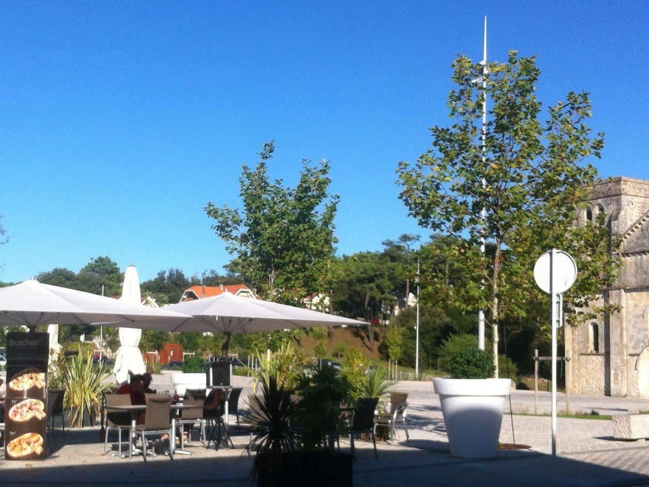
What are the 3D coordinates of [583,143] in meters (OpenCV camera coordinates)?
(4.70, -1.81, 17.09)

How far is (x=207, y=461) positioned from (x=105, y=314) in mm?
2603

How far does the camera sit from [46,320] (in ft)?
46.4

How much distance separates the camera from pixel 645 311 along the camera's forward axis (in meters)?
44.7

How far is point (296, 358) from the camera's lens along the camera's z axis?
744 inches

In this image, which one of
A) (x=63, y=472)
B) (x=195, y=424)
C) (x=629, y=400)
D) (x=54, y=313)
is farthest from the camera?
(x=629, y=400)

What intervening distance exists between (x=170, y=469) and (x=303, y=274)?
51.1 feet

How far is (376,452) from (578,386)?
3623 centimetres

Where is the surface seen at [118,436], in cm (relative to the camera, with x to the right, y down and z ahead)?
(-352, 330, 1525)

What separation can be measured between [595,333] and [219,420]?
36.2m

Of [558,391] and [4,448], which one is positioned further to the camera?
[558,391]

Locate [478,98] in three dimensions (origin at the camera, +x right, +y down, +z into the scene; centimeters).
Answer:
(281, -264, 1714)

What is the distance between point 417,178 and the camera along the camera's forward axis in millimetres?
17201

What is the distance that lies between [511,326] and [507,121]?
3742 cm

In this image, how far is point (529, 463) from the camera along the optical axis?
1332cm

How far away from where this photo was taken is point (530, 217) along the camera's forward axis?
1637cm

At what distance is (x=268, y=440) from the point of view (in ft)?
32.7

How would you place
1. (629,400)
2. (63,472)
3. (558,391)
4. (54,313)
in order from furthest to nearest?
(558,391) → (629,400) → (54,313) → (63,472)

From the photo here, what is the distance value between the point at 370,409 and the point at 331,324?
3.49 m

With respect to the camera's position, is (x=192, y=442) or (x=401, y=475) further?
(x=192, y=442)

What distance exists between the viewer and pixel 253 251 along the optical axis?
27.7 m

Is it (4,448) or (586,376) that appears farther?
(586,376)

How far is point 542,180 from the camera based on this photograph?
55.0ft
